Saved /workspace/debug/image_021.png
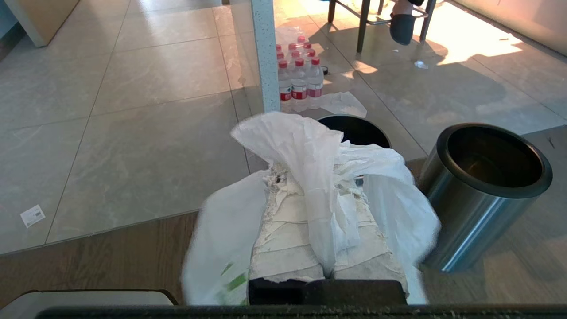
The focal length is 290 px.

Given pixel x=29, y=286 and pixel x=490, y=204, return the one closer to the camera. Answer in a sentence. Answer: Pixel x=490, y=204 is closest.
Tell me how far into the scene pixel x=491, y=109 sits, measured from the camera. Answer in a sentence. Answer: Pixel x=491, y=109 sits about 1236 millimetres away.
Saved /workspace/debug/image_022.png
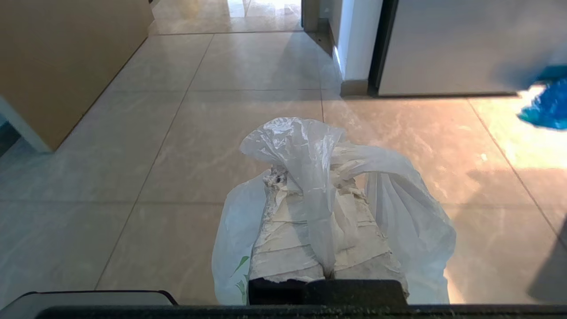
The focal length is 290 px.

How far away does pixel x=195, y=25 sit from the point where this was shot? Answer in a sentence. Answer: The camera is 1882 millimetres from pixel x=195, y=25.
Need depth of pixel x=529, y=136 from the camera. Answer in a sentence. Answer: I'd estimate 1067 millimetres.
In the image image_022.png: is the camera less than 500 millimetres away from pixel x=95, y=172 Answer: no
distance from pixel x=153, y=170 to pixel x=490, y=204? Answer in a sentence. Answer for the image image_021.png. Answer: It's about 1000 millimetres.
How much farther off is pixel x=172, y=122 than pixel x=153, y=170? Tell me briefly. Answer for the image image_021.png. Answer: Close to 186 millimetres.
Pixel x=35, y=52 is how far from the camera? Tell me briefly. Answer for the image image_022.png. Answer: 1019 millimetres, roughly.
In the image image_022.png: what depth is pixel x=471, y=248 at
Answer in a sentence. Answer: I'd estimate 779 millimetres.
